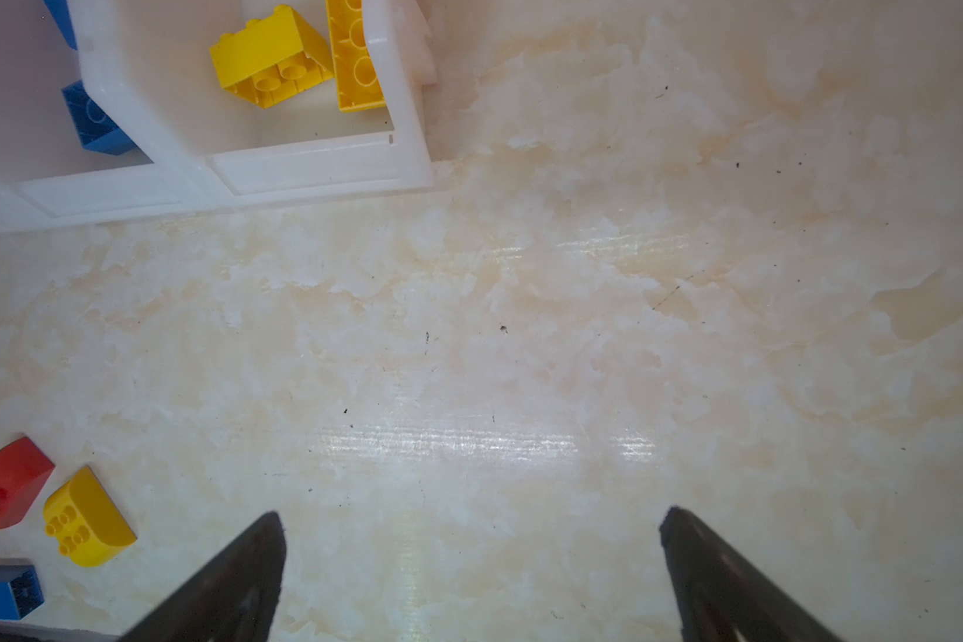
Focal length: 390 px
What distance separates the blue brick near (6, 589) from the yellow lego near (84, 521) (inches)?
~4 inches
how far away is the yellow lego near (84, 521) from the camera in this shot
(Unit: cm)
~27 centimeters
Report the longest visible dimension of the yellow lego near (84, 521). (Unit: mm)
~58 millimeters
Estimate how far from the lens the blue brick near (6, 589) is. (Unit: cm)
~30 centimeters
